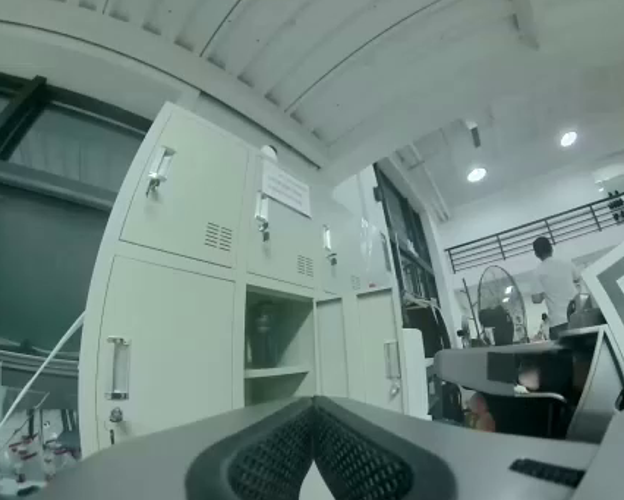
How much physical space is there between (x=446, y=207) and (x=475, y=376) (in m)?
7.588

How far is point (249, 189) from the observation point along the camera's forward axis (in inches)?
25.82

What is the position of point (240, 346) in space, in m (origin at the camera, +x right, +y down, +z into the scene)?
(-0.164, 0.217, 0.458)

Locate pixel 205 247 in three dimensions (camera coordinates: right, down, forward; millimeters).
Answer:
(-244, -12, 487)

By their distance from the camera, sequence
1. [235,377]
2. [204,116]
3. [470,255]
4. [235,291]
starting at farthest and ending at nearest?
[470,255] > [204,116] > [235,291] > [235,377]

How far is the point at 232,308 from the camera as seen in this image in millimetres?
480

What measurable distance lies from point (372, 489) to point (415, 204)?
699.6cm

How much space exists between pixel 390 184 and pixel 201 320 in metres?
5.713

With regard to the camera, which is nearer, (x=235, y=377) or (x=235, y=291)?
(x=235, y=377)

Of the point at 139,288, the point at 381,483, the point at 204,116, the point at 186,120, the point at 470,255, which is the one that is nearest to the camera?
the point at 381,483

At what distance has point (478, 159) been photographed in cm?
512.7

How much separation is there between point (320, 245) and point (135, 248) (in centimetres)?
58.7

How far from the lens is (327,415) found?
0.083m

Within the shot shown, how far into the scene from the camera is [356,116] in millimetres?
1792

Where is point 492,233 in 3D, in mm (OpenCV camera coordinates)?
(5284, -667, 5509)

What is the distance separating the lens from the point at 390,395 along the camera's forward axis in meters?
0.479

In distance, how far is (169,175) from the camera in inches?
18.71

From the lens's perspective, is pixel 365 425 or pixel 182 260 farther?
pixel 182 260

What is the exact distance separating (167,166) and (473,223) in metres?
7.593

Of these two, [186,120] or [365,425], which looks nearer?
[365,425]

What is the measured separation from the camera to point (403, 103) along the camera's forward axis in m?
1.552

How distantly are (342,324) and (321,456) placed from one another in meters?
0.570

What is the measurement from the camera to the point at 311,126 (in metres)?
1.874
